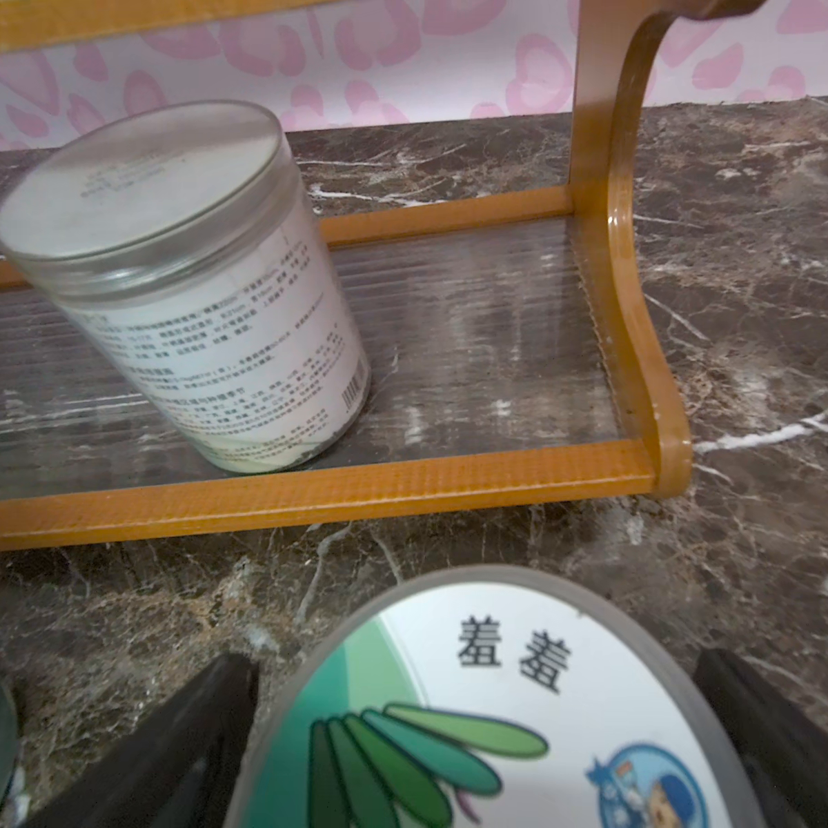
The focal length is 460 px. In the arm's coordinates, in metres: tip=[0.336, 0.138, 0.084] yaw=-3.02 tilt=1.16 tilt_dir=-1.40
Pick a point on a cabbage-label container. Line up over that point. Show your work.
Cabbage-label container: at (161, 228)
Going straight down, the gripper lands at: (469, 680)
Error right in the picture ≈ -0.076 m
Error up in the picture ≈ 0.092 m
Picture right, in the arm's axes = (cos(yaw), sin(yaw)) = (cos(-3.02), sin(-3.02)) = (-0.993, -0.121)
Picture up, in the arm's axes = (-sin(yaw), cos(yaw)) = (0.121, -0.993)
Move = error right · picture right + error up · picture up = -0.076 · (-0.993, -0.121) + 0.092 · (0.121, -0.993) = (0.087, -0.082) m
Goal = tip + move = (0.336, 0.138) + (0.087, -0.082) = (0.423, 0.056) m
Distance to move = √(0.087² + (-0.082)²) = 0.120 m
Lined up before the move (within 0.02 m)? 0.120 ≥ 0.02, so no
